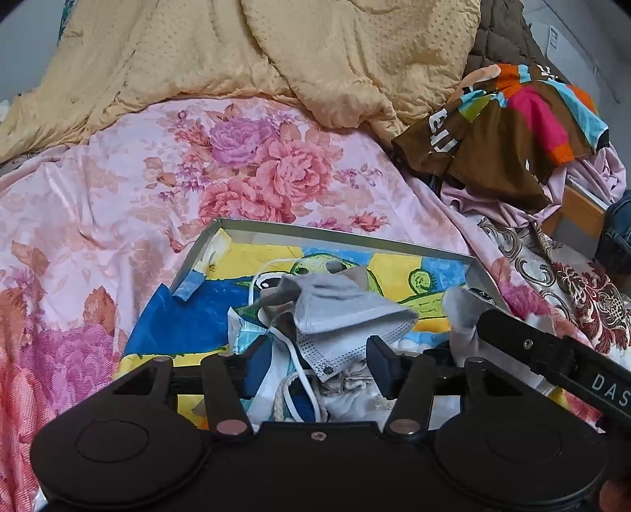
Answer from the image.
Input: Estimate the distance that separates the shallow grey tray located at <343, 237> and the brown multicoloured garment located at <509, 122>. (Unit: m) Reply in plain English.
Output: The shallow grey tray located at <343, 237> and the brown multicoloured garment located at <509, 122> sit about 0.397 meters from each other.
Input: Estimate the distance that separates the grey face mask located at <343, 311> and the yellow-tan blanket located at <276, 51>. (Unit: m) Reply in plain English.
Output: The grey face mask located at <343, 311> and the yellow-tan blanket located at <276, 51> sit about 0.646 meters from each other.
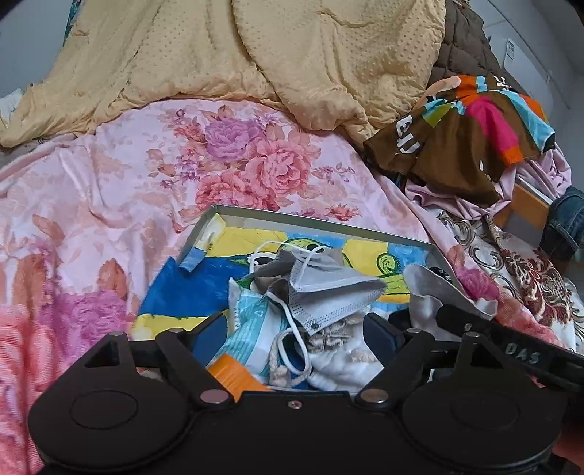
Input: Estimate the distance that separates the shallow box located at <319, 224> and the grey face mask located at <329, 293>. (Unit: m) Reply in plain English.
Output: The shallow box located at <319, 224> and the grey face mask located at <329, 293> sit about 0.199 meters from each other.
Input: Estimate the distance that separates the tan quilt located at <226, 54> and the spot at <356, 199>. (Unit: m) Reply in plain English.
Output: The tan quilt located at <226, 54> and the spot at <356, 199> sit about 0.502 meters from each other.
